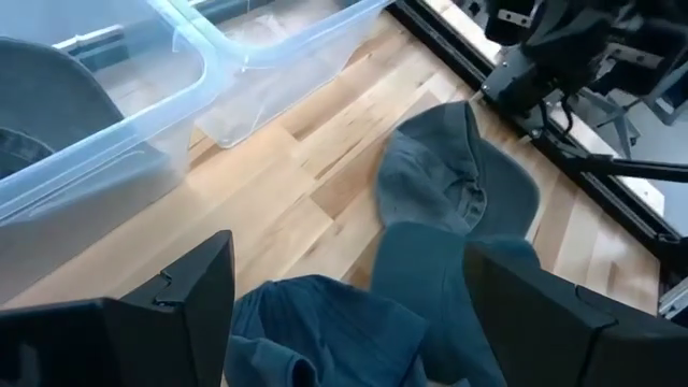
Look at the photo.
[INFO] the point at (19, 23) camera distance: 270 mm
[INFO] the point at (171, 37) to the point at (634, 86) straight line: 518 mm
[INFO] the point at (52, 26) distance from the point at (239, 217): 223 mm
